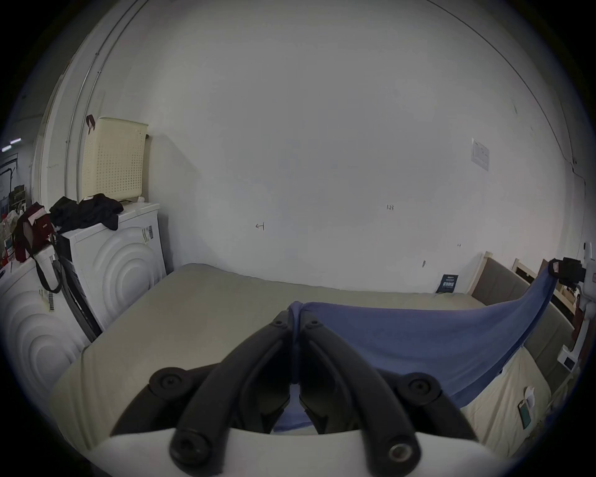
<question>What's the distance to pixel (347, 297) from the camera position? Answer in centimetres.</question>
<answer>82.8</answer>
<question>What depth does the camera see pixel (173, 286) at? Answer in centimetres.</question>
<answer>66.4</answer>
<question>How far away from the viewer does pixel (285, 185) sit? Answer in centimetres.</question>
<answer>80.5</answer>
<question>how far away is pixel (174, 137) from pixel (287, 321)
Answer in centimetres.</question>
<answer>114.7</answer>
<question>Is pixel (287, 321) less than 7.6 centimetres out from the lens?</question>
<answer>nope</answer>
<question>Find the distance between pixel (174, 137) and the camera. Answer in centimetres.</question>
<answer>73.9</answer>
